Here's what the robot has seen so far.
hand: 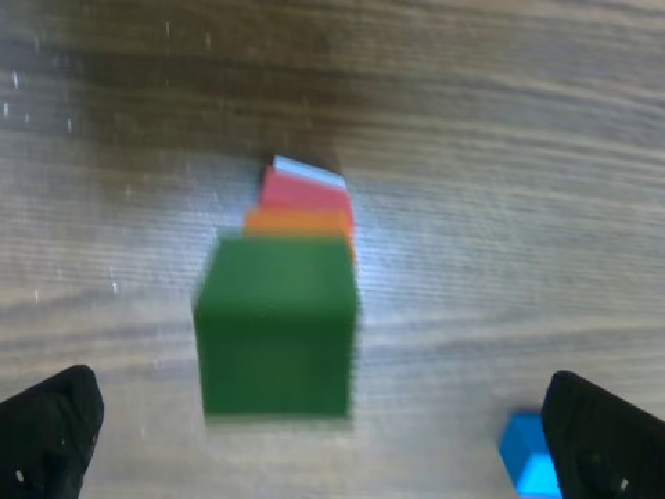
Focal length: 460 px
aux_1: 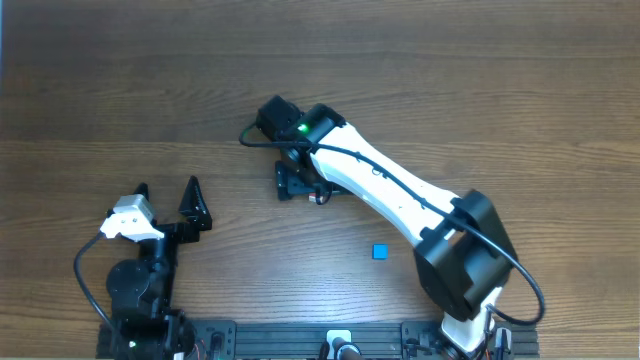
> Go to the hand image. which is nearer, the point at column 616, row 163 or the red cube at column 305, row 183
The nearer one is the red cube at column 305, row 183.
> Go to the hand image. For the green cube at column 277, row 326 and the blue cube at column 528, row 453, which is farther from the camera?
Probably the blue cube.
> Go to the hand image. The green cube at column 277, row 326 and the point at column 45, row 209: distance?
Approximately 5.4 inches.
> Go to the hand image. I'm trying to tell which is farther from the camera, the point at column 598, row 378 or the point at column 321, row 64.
The point at column 598, row 378 sits farther back.
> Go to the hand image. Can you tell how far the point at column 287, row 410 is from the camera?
Around 3.1 inches.
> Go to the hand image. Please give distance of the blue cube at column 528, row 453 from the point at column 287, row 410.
Roughly 6.9 inches in a straight line.
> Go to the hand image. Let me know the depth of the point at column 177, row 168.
Approximately 6.4 inches.
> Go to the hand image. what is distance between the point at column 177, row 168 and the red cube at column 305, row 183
approx 1.9 inches
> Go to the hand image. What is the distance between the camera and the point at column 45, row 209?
About 6.5 inches.
